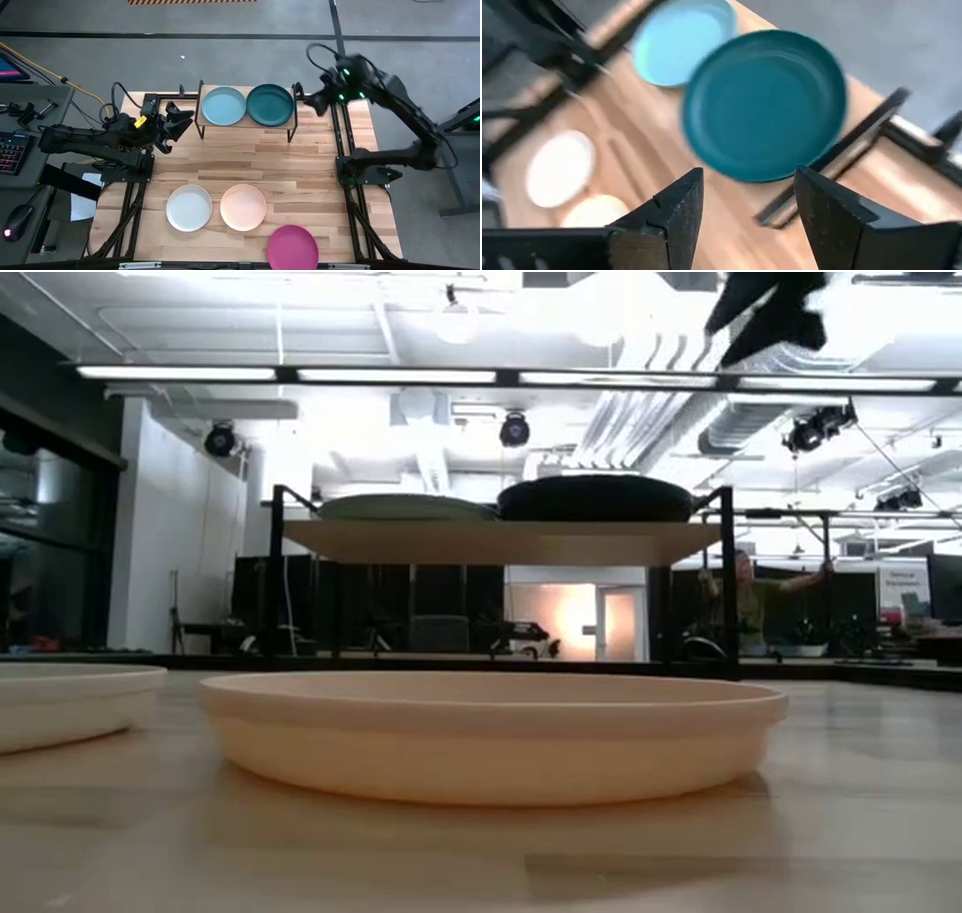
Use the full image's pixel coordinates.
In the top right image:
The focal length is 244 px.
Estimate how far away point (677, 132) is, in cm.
53.3
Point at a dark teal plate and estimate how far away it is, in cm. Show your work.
Position in the image: (763, 101)
Opposite edges: (693, 149), (836, 62)
Size in the image = sqrt((836 - 693)**2 + (149 - 62)**2) = 167 px
Physical size ~ 19.6 cm
Distance = focal length * physical size / size in the image = 244 * 19.6 / 167 = 28.6 cm
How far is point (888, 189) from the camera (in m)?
0.373
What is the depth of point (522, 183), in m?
0.618
